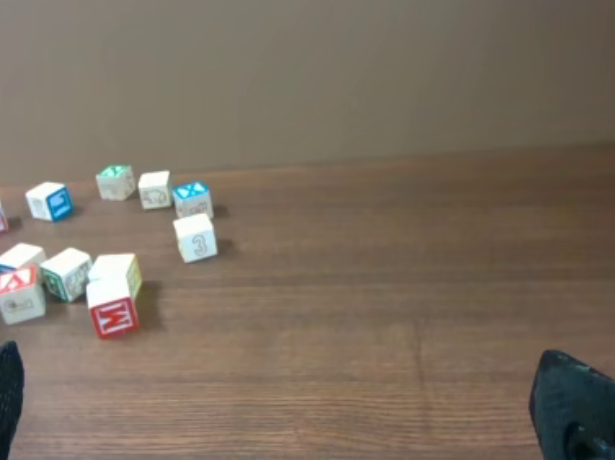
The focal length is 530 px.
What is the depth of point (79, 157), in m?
0.65
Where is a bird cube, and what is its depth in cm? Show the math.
Location: (196, 240)
Edges: (190, 215), (201, 258)
Span in pixels = sqrt((201 - 190)^2 + (258 - 215)^2) = 44 px
Actual span ≈ 3.9 cm
Depth = focal length * actual span / span in pixels = 530 * 3.9 / 44 = 47.0 cm
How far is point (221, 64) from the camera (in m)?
0.59
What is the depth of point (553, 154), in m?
0.59
